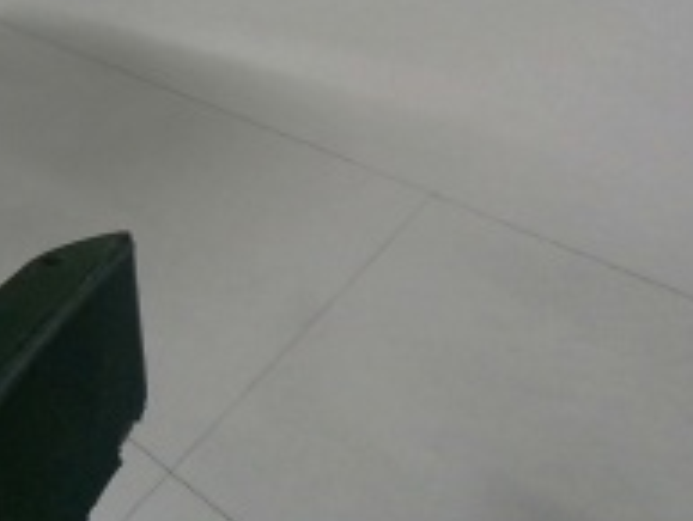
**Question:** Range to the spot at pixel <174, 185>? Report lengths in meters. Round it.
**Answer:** 0.22m.

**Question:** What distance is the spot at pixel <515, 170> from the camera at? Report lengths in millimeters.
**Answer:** 202mm.

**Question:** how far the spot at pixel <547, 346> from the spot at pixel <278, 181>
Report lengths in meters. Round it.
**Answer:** 0.09m.

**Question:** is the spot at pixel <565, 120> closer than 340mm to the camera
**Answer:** Yes.

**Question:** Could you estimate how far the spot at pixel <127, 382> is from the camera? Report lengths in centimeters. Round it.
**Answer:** 10cm.

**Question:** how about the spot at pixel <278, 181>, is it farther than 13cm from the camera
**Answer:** Yes.

